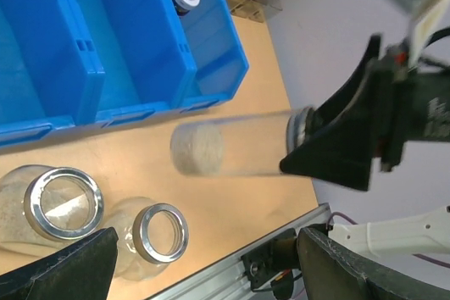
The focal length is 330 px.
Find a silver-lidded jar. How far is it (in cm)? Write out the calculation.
Position in the image: (227, 145)
Endpoints: (237, 115), (244, 176)
Apparent span = sqrt((244 - 237)**2 + (176 - 115)**2) = 61 px
Actual span ~ 6.2 cm
Depth = focal length * actual span / apparent span = 330 * 6.2 / 61 = 33.5 cm
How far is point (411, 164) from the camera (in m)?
0.769
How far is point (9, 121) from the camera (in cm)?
37.0
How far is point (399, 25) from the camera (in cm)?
72.2
